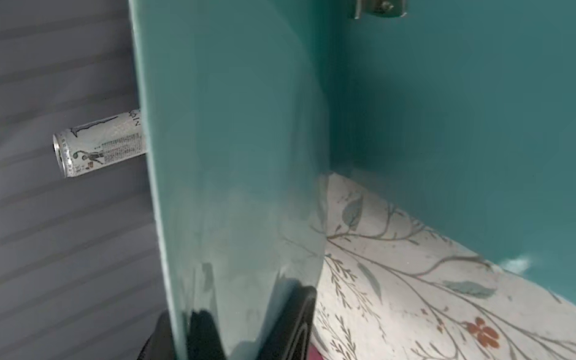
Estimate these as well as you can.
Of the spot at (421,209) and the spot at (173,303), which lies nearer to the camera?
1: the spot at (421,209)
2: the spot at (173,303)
2
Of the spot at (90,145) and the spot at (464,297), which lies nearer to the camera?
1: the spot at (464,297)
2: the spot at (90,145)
1
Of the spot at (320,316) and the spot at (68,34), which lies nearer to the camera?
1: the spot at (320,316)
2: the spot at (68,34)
1
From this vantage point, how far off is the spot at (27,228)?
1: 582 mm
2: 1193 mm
1
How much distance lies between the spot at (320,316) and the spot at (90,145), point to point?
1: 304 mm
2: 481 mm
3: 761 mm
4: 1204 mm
1
